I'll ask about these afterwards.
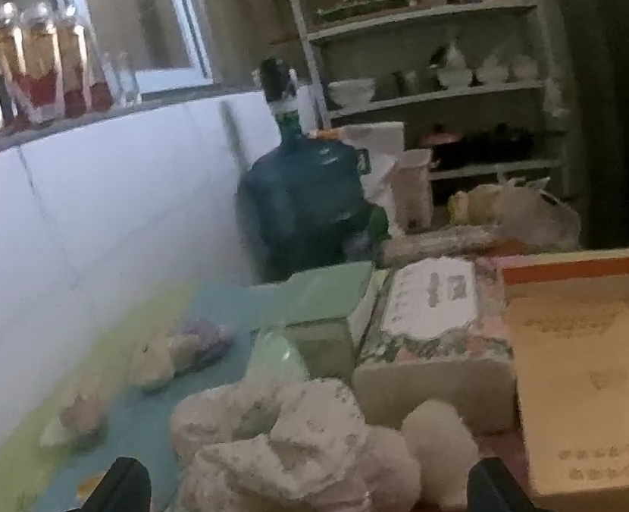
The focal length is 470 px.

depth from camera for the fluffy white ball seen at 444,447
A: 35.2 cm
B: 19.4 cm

B

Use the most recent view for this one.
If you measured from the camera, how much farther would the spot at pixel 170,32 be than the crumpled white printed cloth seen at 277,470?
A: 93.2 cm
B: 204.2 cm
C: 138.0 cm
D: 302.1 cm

A

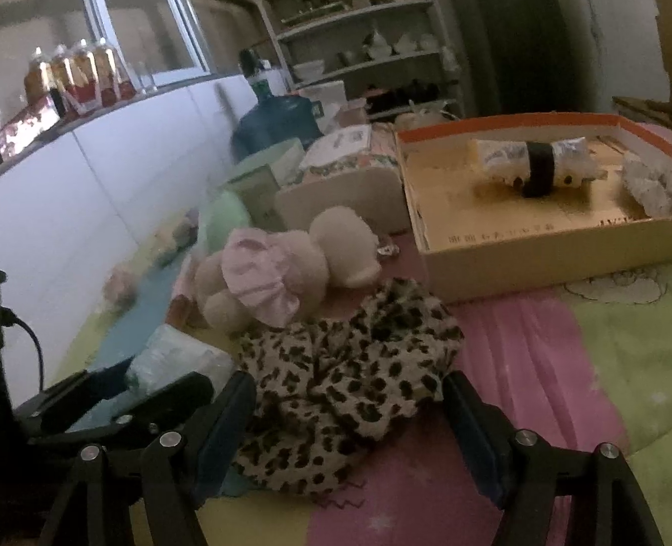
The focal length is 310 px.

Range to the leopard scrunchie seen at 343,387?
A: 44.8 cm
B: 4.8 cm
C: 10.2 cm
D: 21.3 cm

C

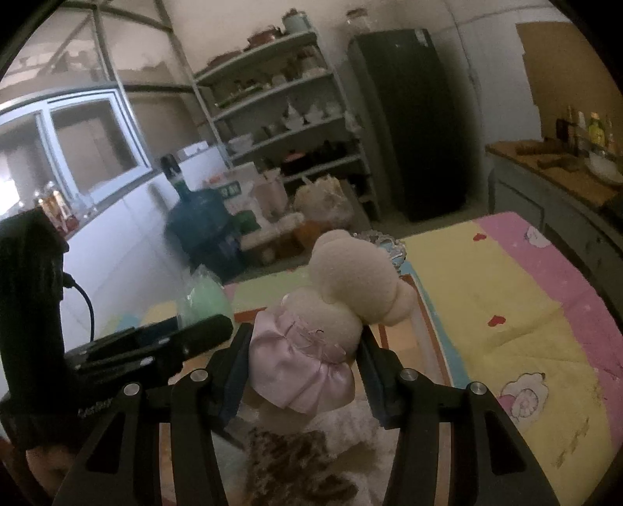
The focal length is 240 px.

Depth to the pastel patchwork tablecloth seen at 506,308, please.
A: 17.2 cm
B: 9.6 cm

A

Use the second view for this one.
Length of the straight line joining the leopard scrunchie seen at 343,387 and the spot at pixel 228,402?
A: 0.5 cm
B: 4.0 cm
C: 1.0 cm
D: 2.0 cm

B

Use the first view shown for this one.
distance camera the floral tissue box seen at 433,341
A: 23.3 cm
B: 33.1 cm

A

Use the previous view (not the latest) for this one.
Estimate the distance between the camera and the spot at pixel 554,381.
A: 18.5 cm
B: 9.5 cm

B

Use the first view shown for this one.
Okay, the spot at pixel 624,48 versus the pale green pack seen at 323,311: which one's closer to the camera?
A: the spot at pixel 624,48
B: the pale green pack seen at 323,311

B

